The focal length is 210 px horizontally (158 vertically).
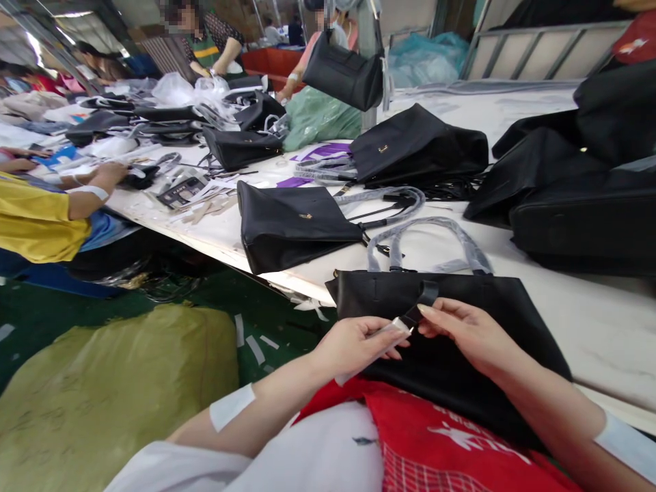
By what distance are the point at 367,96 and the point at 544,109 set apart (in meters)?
0.716

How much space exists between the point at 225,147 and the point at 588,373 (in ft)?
3.734

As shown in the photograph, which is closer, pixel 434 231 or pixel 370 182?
pixel 434 231

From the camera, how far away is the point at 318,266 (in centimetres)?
48.7

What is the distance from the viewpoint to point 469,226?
515 mm

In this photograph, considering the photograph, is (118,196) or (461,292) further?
(118,196)

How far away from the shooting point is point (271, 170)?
0.839m

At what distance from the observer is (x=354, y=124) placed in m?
0.884

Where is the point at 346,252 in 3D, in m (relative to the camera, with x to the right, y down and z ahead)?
(0.043, 0.021, 0.505)

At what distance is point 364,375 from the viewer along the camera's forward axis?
0.355 m

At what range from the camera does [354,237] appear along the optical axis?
1.605 ft

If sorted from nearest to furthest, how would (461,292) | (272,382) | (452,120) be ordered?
(272,382) < (461,292) < (452,120)

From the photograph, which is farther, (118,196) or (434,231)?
(118,196)

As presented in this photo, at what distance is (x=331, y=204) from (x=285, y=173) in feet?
1.149

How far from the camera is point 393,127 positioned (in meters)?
0.672

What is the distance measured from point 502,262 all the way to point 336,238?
33.0 centimetres

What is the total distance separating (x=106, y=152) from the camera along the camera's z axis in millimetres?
1114

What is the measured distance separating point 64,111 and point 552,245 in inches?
135.11

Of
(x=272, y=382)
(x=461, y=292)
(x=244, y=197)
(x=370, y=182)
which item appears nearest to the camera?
(x=272, y=382)

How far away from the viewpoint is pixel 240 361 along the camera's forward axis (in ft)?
3.307

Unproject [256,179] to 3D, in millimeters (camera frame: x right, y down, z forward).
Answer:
(-267, -327, 793)

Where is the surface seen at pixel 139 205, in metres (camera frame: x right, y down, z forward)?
(-0.703, -0.201, 0.778)

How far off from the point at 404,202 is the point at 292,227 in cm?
36.1
